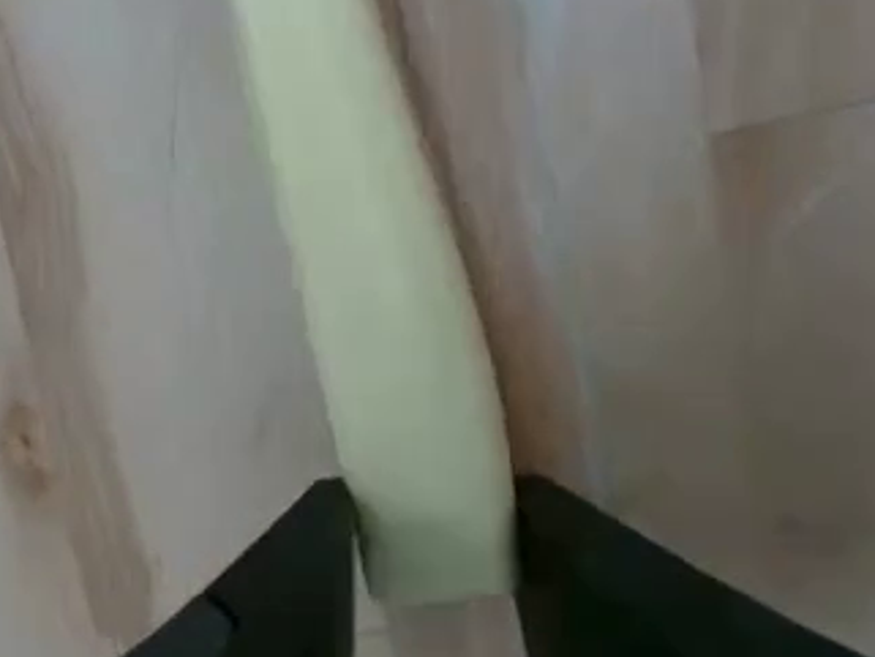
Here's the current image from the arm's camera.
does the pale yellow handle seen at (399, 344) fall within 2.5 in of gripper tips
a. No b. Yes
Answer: b. Yes
